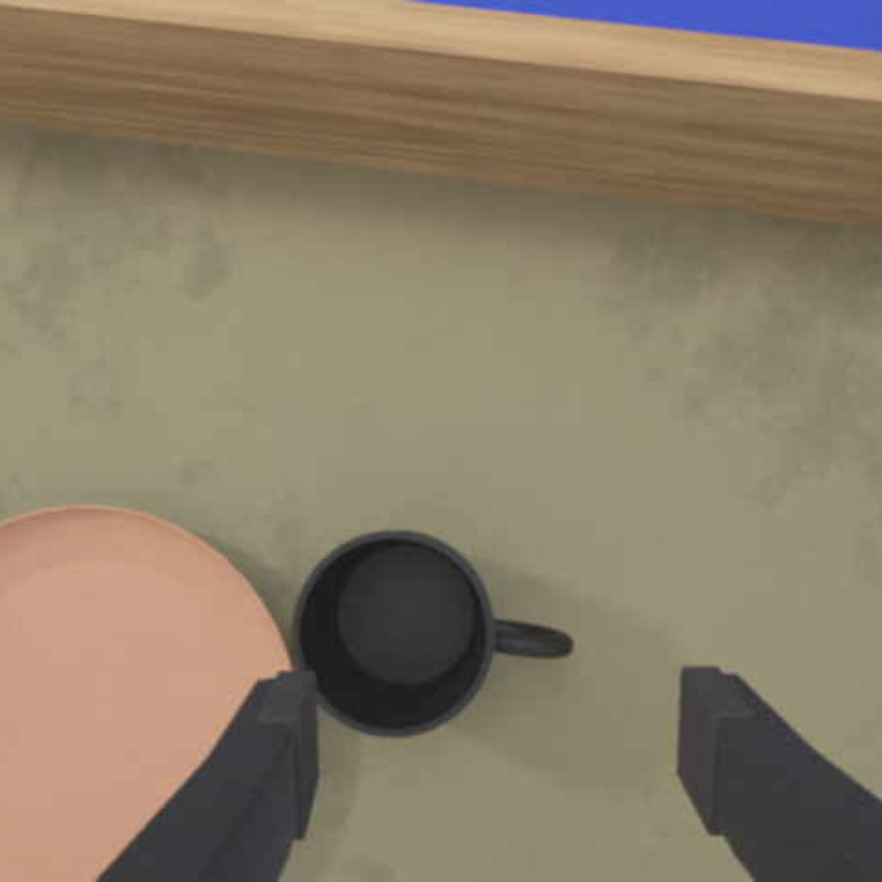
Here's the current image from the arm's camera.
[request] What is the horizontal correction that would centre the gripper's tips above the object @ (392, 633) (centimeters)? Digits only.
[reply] 4.5
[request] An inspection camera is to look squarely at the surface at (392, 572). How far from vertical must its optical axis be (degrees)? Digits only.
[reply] 0
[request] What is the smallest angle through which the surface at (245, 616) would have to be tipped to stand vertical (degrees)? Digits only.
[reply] 67
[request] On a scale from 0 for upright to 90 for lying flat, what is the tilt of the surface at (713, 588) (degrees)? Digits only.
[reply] 90
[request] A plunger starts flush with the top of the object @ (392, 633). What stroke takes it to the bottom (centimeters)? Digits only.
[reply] 6.8
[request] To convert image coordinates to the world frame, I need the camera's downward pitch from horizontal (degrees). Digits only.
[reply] 85
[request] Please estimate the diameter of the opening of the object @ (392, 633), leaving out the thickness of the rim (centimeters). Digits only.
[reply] 8.3
